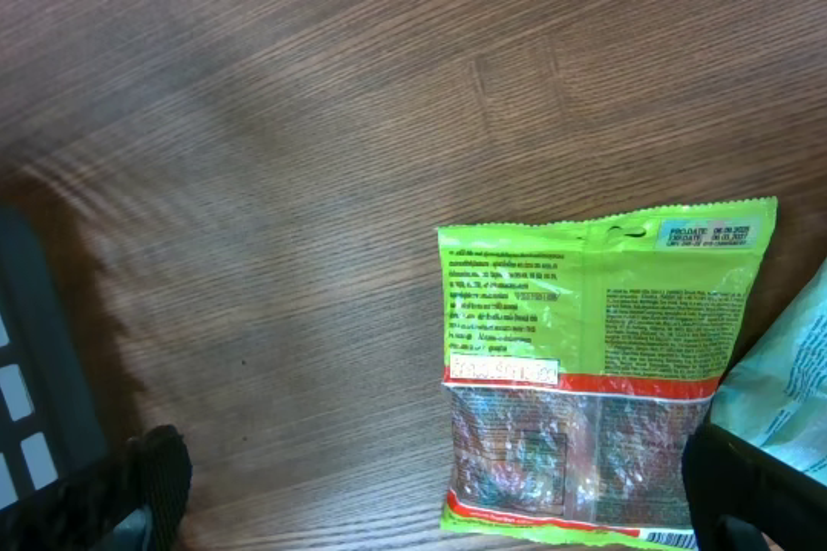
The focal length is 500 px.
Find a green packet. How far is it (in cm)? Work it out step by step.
Location: (596, 305)
Opposite edges: (444, 375), (722, 372)
Apparent size = √((722 - 444)² + (375 - 372)²) = 278 px
Physical size ≈ 12.3 cm
Depth = focal length × physical size / apparent size = 500 × 12.3 / 278 = 22.1 cm
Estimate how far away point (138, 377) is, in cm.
28.4
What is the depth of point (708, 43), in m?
0.225
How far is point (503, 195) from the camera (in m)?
0.246
